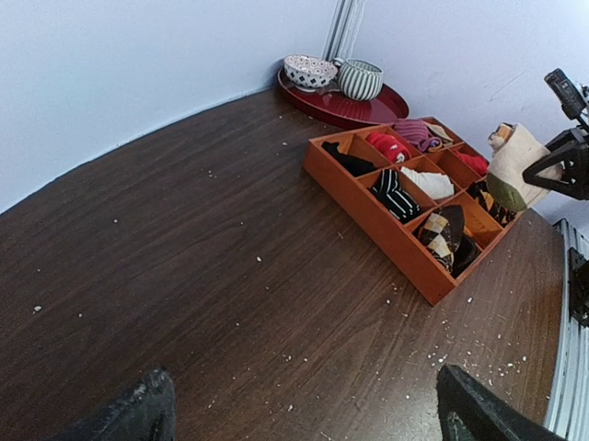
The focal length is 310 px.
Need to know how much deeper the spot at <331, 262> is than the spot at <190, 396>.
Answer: Around 12.5 cm.
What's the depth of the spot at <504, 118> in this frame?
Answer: Around 56.4 cm.
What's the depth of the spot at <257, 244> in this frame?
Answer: Around 34.6 cm.
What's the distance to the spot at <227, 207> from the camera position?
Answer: Around 37.2 cm.
